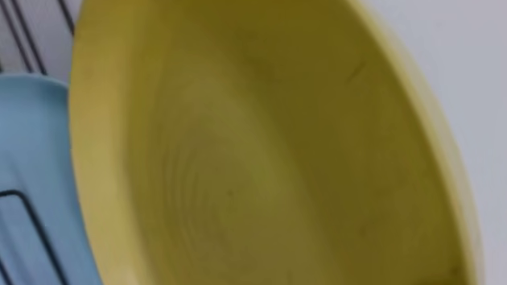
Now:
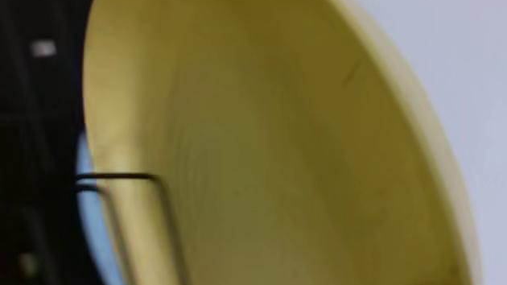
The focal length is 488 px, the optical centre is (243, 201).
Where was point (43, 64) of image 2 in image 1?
out of view
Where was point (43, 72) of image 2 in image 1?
out of view
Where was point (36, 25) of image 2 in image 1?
out of view
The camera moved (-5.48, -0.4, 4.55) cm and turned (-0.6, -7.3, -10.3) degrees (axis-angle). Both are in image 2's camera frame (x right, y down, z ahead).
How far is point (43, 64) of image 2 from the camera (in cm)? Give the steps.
In image 1: out of view, so can't triangulate
Estimated depth ≈ 28.9 cm
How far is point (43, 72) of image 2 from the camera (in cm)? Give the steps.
In image 1: out of view, so can't triangulate
Estimated depth ≈ 28.8 cm
